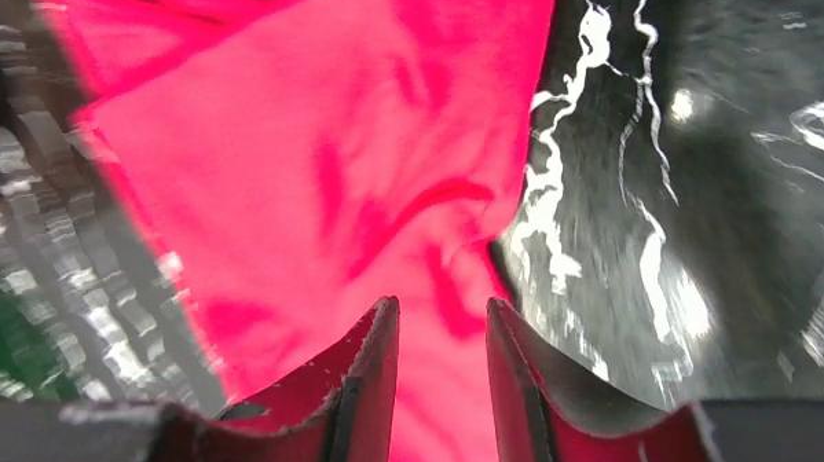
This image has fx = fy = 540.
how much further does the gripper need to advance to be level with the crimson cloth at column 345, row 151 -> That'd be 9.6 centimetres.
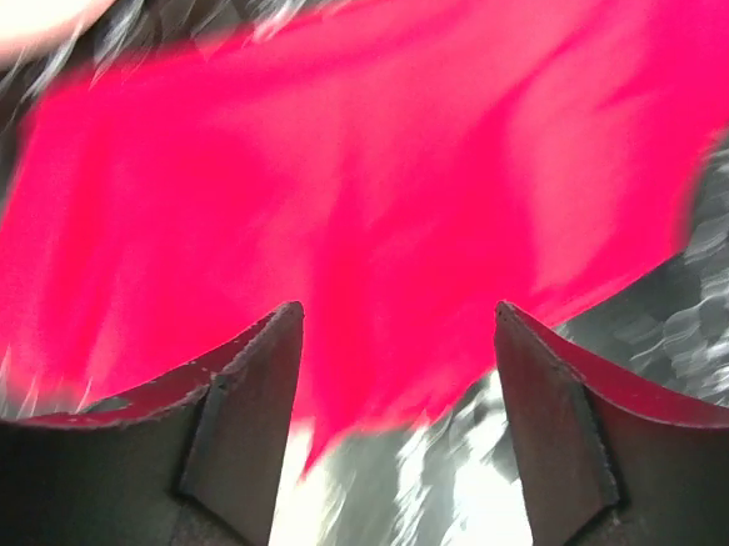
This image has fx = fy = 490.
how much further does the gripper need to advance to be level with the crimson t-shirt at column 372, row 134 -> That'd be 19.7 centimetres.
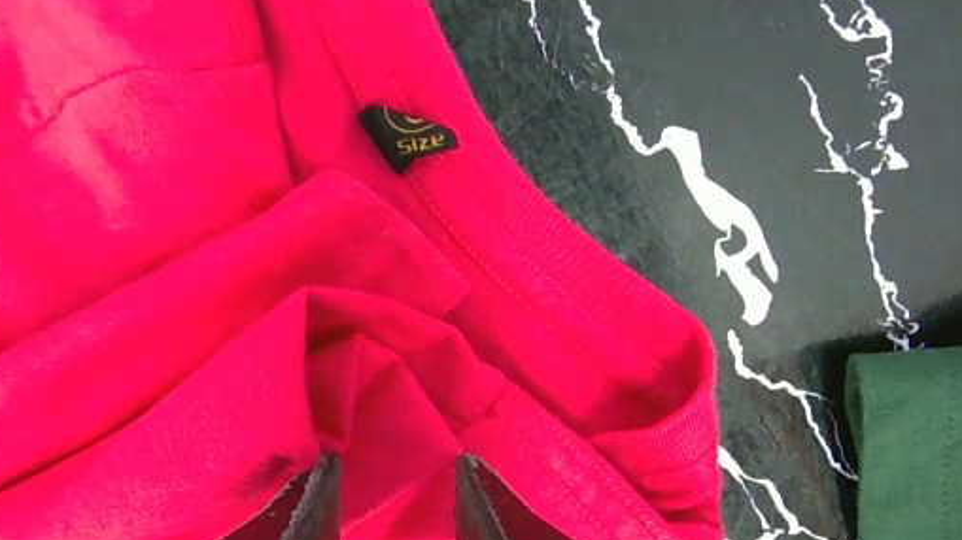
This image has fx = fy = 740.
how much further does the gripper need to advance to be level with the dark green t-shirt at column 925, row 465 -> That'd be 1.4 centimetres.
